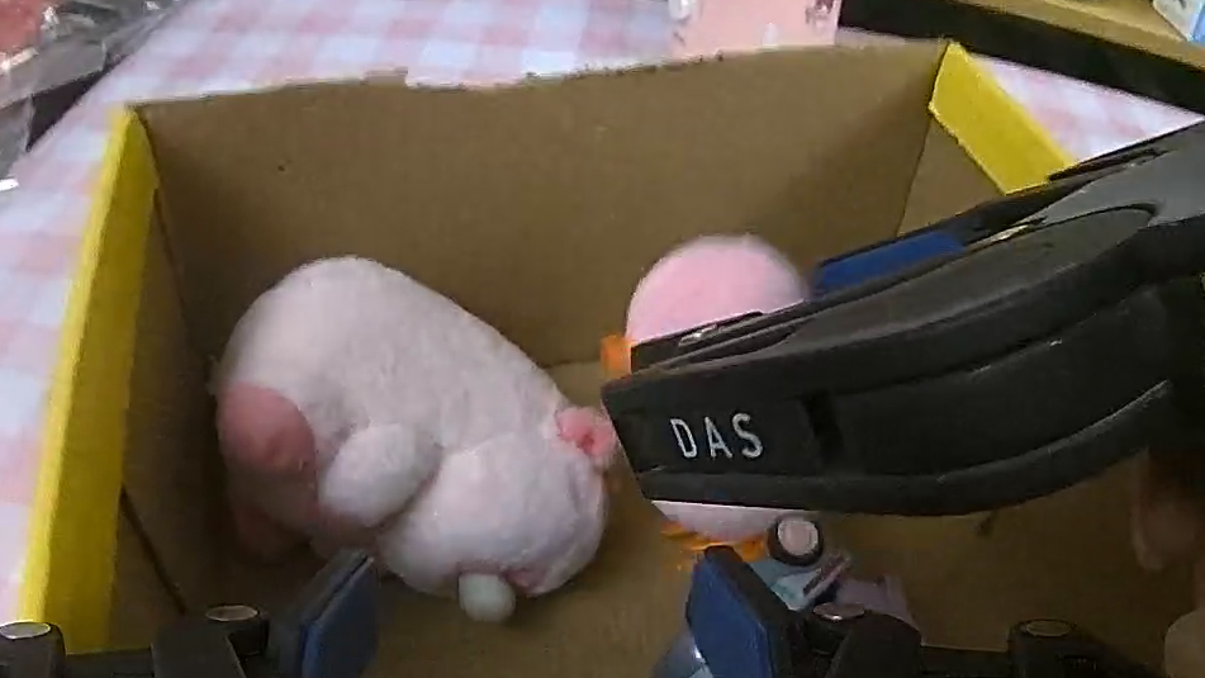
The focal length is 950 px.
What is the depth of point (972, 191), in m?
0.257
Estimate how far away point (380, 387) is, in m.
0.218
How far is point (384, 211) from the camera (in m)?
0.253
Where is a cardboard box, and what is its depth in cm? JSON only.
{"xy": [529, 202], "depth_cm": 26.3}
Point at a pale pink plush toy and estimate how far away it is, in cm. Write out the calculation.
Location: (374, 413)
Endpoints: (219, 380), (605, 493)
Size in the image = sqrt((605 - 219)^2 + (493 - 380)^2) = 402 px
Real size: about 9.9 cm
Depth = focal length * real size / size in the image = 950 * 9.9 / 402 = 23.4 cm
